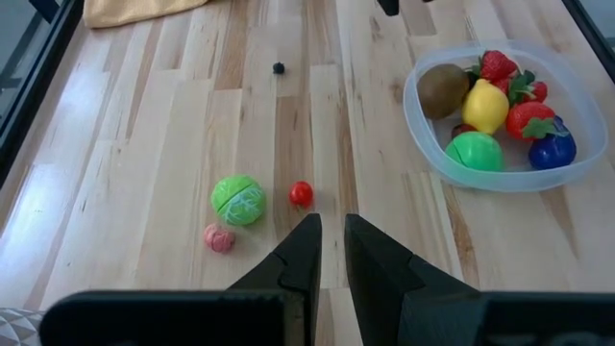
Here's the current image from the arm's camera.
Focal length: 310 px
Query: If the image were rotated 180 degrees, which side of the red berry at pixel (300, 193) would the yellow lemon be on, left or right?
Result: Left
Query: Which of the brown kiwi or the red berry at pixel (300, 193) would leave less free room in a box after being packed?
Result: The brown kiwi
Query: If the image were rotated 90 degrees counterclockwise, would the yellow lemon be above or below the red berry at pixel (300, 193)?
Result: Above
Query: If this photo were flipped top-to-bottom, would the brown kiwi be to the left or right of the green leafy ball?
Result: Right
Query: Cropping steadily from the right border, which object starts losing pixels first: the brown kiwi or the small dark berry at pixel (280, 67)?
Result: The brown kiwi
